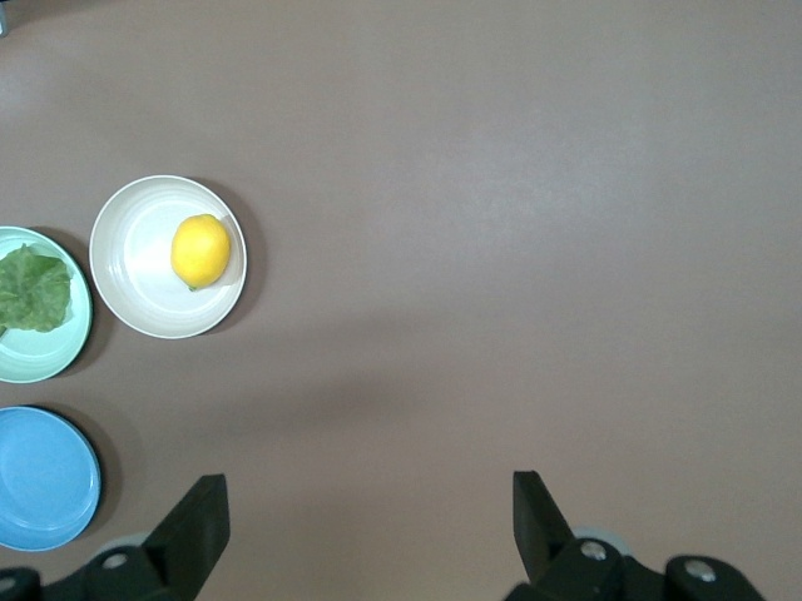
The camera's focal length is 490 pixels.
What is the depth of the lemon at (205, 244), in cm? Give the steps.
True span: about 7.8 cm
Edge pixels: (176, 273), (224, 226)
Span in the image = sqrt((224 - 176)^2 + (273 - 226)^2) = 67 px
Distance = focal length * true span / span in the image = 490 * 7.8 / 67 = 57.0 cm
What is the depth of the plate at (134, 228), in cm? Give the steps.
True span: about 20.1 cm
Edge pixels: (167, 175), (167, 338)
Span in the image = 338 - 175 = 163 px
Distance = focal length * true span / span in the image = 490 * 20.1 / 163 = 60.4 cm
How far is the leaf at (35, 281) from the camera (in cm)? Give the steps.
True span: about 9.6 cm
Edge pixels: (35, 254), (35, 329)
Span in the image = 329 - 254 = 75 px
Distance = focal length * true span / span in the image = 490 * 9.6 / 75 = 62.7 cm
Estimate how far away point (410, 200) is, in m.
0.585
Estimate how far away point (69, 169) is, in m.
0.610
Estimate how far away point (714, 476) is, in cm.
59.7
